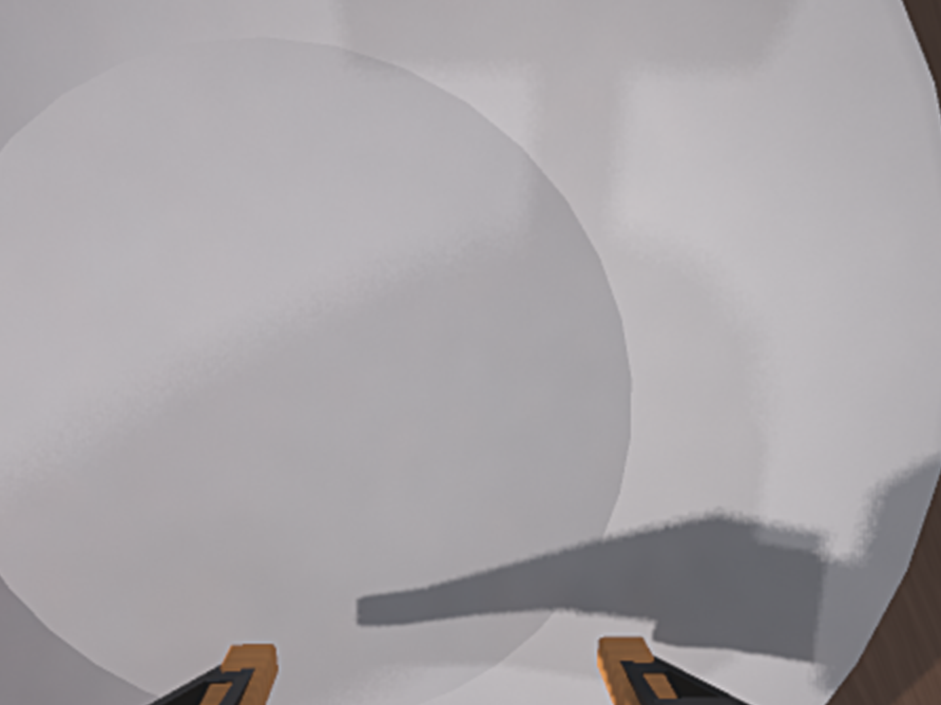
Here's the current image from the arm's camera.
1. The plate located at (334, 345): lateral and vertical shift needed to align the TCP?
2.1 centimetres left / 6.5 centimetres up
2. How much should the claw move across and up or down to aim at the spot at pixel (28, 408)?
8.6 centimetres left / 5.2 centimetres up
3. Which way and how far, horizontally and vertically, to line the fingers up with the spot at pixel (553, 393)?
2.5 centimetres right / 5.5 centimetres up
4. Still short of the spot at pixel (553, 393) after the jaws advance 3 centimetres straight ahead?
no
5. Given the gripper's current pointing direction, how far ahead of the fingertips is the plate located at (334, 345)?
1.3 centimetres
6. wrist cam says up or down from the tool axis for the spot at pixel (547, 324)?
up
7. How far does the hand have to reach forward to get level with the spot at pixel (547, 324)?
1.4 centimetres
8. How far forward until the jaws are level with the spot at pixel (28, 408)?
1.3 centimetres
